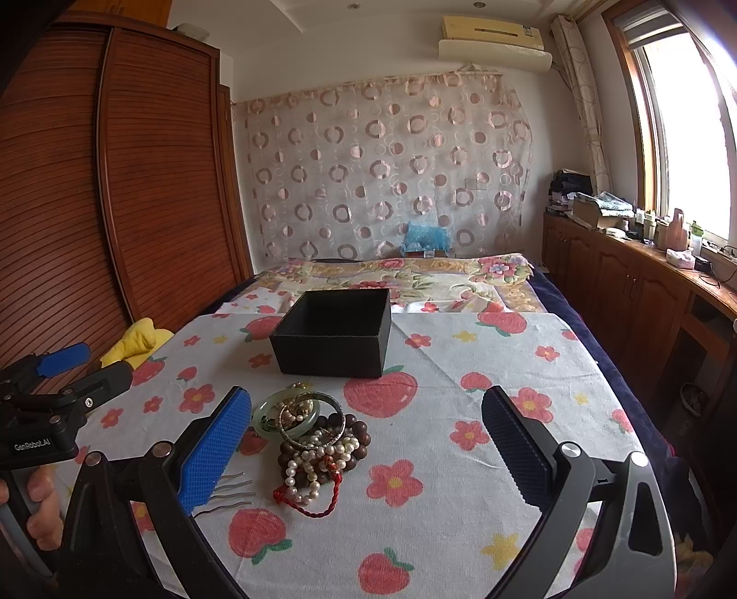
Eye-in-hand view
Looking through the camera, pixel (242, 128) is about 1856 mm away.
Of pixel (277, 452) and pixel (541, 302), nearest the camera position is pixel (277, 452).
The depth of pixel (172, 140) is 813 mm.
